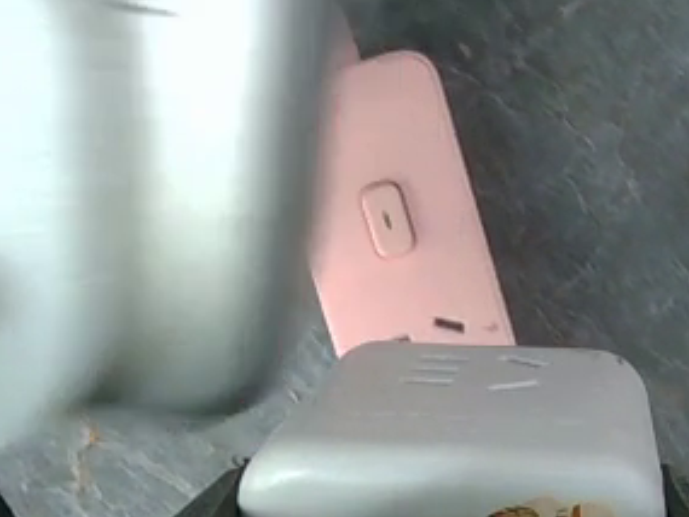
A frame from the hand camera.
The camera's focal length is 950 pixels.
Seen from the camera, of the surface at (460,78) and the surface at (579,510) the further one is the surface at (460,78).
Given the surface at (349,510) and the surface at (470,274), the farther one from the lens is the surface at (470,274).
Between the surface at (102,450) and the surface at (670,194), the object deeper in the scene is the surface at (102,450).
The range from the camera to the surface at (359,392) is 14.4 cm.
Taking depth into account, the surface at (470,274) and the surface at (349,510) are 11.9 cm apart.
